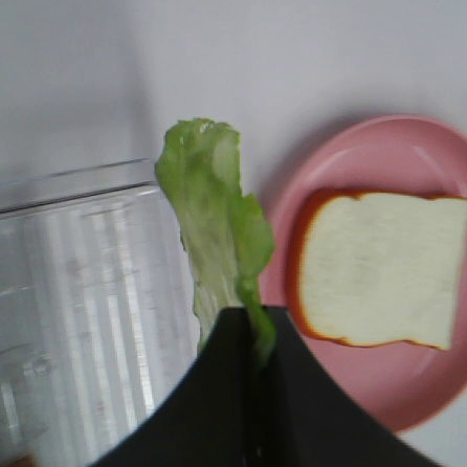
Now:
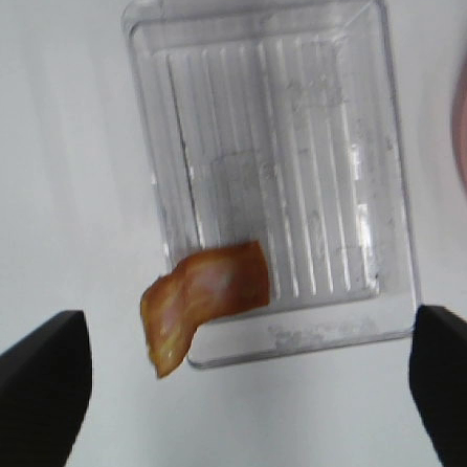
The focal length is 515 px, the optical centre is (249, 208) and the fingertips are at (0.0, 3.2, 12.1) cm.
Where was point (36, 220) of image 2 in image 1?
out of view
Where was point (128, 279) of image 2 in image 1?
out of view
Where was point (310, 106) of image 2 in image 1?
[92, 284]
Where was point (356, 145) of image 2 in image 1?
[146, 318]
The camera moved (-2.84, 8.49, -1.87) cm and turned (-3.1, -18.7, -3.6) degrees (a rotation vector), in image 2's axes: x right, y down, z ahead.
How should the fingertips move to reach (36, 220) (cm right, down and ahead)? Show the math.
In image 1: out of view, so can't triangulate
Depth ≈ 30.7 cm
Right of the camera = (x − centre x) × depth / focal length = (36 − 249) × 30.7 / 515 = -12.7 cm
Down from the camera = (y − centre y) × depth / focal length = (220 − 208) × 30.7 / 515 = 0.7 cm
Offset = (right, down, depth) − fingertips = (-12.7, 0.7, 30.7) − (0.0, 3.2, 12.1) = (-12.7, -2.5, 18.6) cm
Between the fingers? no
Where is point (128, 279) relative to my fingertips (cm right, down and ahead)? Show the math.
In image 1: out of view, so can't triangulate
Depth ≈ 31.7 cm
Right of the camera = (x − centre x) × depth / focal length = (128 − 249) × 31.7 / 515 = -7.4 cm
Down from the camera = (y − centre y) × depth / focal length = (279 − 208) × 31.7 / 515 = 4.4 cm
Offset = (right, down, depth) − fingertips = (-7.4, 4.4, 31.7) − (0.0, 3.2, 12.1) = (-7.4, 1.2, 19.6) cm
Between the fingers? no
